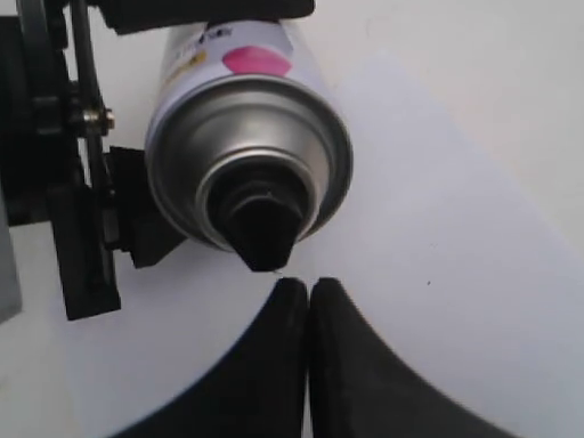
Question: Say whether the spot at <468, 107> sits closer to the lens than the spot at <87, 217> does. Reply YES or NO.
Answer: NO.

Question: Can you see whether the spot at <386, 368> or the spot at <240, 51> is farther from the camera?
Answer: The spot at <240, 51>.

Question: Estimate the camera's range to the spot at <464, 121>.
Answer: Roughly 251 mm.

Question: Please give distance of the spot at <87, 217> from the spot at <386, 368>.
Answer: Roughly 131 mm.

Question: What's nearer the camera in this picture, the spot at <97, 362> or the spot at <439, 380>?
Answer: The spot at <439, 380>.

